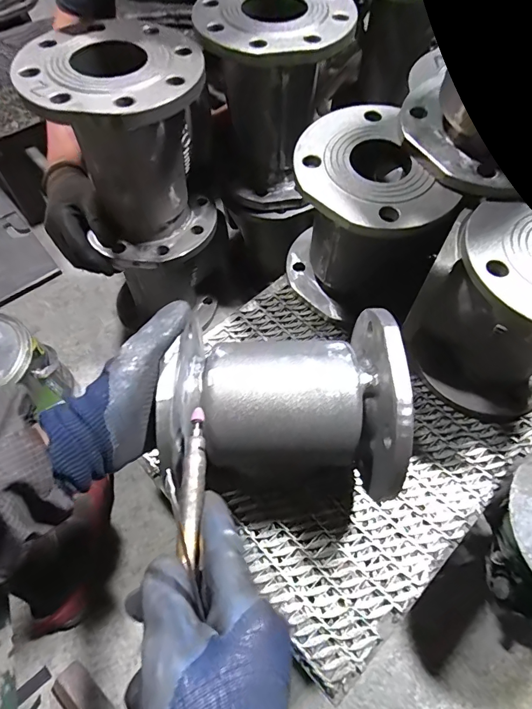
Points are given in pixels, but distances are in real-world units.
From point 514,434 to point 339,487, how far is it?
8.86 inches

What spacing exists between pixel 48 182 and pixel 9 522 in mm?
503

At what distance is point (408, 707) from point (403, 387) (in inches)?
19.36

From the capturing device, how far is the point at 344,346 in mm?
374

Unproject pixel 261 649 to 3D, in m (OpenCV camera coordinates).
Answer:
(-0.002, 0.138, 0.189)

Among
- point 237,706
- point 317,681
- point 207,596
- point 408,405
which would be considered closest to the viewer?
point 237,706

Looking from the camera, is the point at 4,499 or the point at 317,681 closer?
the point at 4,499

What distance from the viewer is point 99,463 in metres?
0.289

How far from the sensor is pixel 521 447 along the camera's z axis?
47.8cm

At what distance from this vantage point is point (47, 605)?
0.507 m

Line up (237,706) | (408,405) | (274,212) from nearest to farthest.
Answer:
(237,706), (408,405), (274,212)

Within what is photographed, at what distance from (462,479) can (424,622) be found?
25.2 cm

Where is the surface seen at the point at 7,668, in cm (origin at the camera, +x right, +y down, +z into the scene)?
(-20.8, 25.2, 32.3)

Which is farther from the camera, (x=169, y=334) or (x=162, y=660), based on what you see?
(x=169, y=334)

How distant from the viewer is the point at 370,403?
0.353 m

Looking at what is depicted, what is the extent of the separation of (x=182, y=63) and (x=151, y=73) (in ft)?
0.129

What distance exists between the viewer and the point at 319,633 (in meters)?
0.391

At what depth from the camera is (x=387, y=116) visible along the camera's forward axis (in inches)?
17.63

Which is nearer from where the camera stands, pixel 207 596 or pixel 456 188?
pixel 207 596

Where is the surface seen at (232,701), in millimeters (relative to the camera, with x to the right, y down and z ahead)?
(-14, 148, 172)

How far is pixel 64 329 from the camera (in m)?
0.804

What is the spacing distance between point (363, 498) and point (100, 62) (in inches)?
21.49

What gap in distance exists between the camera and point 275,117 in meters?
0.532
